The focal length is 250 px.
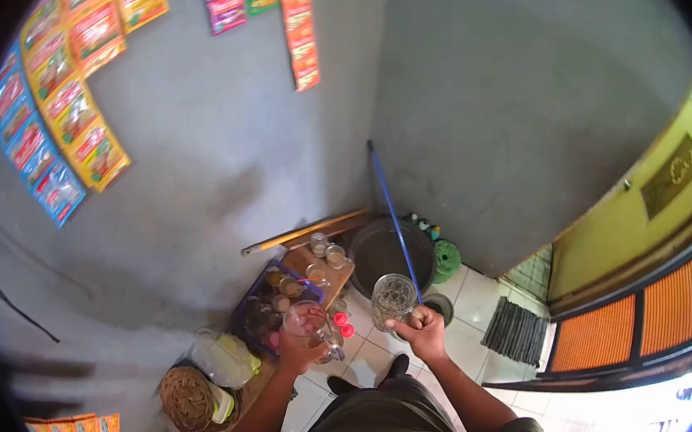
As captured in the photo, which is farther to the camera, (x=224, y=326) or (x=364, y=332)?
(x=364, y=332)

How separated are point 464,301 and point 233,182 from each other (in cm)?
157.0

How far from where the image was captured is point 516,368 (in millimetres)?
1229

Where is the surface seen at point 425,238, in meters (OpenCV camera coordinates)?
(0.466, 0.133, 1.419)

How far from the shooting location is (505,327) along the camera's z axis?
1.421 m

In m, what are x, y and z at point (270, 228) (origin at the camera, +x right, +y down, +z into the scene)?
(-0.278, 0.045, 0.897)

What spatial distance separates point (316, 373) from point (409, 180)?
49.03 inches

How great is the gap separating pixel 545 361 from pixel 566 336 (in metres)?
0.256

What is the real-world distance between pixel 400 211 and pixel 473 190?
52.1cm

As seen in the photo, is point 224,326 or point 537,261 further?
point 537,261

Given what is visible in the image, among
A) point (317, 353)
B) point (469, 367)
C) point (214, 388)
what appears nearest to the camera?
point (317, 353)

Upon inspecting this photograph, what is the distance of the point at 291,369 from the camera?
1.250 ft

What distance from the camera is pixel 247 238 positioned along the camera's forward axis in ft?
2.596

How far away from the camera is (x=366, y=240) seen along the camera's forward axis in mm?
1548

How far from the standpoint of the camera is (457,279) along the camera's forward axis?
1585mm

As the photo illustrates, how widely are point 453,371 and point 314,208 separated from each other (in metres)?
0.941

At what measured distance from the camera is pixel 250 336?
85.9 cm

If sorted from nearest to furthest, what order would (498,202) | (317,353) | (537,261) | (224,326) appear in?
(317,353)
(224,326)
(498,202)
(537,261)

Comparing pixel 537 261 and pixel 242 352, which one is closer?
pixel 242 352

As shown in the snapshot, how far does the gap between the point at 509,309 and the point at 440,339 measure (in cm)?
157.9

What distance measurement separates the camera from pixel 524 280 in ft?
5.236

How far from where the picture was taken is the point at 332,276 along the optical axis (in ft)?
3.487

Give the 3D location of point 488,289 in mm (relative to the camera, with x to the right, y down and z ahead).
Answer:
(1027, 525, 1545)
